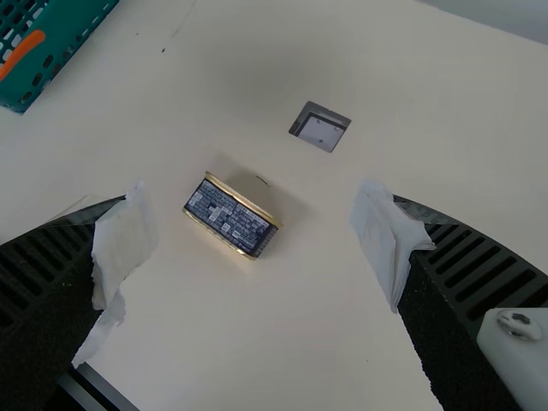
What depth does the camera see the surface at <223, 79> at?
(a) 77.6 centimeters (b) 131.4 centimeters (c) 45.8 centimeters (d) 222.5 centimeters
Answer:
(c) 45.8 centimeters
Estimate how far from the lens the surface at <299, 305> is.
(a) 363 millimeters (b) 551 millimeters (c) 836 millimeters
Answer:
(a) 363 millimeters
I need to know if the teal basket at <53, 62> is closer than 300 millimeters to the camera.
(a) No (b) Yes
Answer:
(a) No
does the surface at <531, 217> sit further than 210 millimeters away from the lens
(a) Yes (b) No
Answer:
(a) Yes
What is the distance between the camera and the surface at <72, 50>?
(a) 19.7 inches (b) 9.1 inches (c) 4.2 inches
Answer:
(a) 19.7 inches
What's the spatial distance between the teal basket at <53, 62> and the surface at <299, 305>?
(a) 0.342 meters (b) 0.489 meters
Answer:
(b) 0.489 meters
